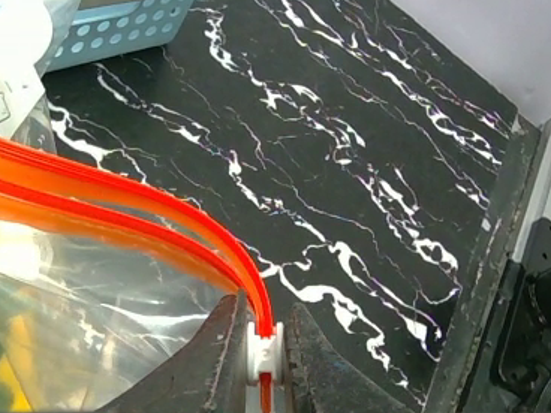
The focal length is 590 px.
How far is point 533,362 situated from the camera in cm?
44.7

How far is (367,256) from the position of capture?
0.433 meters

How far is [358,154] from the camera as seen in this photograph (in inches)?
19.18

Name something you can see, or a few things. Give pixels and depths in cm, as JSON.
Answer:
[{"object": "orange-red zip track", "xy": [30, 171], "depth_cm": 13.5}]

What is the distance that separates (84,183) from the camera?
0.444ft

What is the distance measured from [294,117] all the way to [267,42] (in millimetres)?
78

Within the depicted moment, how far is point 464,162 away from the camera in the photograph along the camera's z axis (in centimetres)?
55.3

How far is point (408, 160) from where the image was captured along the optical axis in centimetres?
51.4

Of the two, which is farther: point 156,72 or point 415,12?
point 415,12

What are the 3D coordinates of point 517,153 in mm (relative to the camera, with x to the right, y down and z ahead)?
(252, -55, 614)

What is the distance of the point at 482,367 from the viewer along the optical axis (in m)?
0.430

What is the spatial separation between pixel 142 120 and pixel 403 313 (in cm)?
22.8

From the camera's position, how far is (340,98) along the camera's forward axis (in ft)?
1.691

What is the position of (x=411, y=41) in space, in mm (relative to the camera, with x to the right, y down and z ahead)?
(141, -171, 619)

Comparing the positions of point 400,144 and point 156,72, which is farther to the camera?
point 400,144

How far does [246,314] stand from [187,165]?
272mm

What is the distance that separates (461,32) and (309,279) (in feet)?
1.314

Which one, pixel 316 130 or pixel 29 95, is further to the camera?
pixel 316 130
